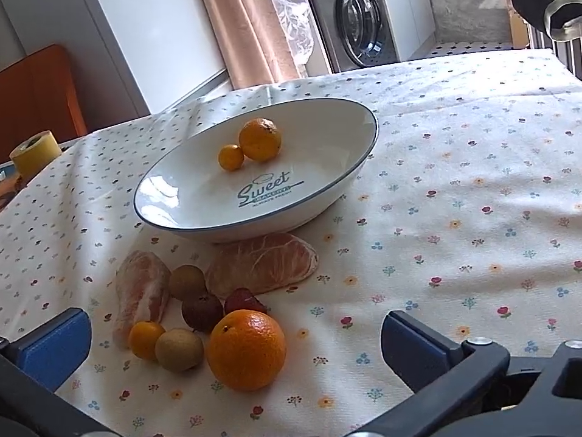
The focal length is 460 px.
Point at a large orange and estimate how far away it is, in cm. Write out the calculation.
Location: (245, 344)
Opposite edges: (208, 339), (283, 362)
Size in the image = √((283 − 208)² + (362 − 339)²) = 78 px
Physical size ≈ 4.0 cm
Depth = focal length × physical size / size in the image = 460 × 4.0 / 78 = 23.6 cm
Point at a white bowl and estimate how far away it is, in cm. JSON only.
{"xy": [185, 195], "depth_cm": 40.7}
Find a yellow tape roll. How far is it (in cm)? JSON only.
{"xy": [36, 151], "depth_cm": 66.0}
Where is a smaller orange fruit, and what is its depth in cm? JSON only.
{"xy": [145, 333], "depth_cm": 26.5}
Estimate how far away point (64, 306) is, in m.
0.350
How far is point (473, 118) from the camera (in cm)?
36.0
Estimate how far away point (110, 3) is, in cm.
105.0
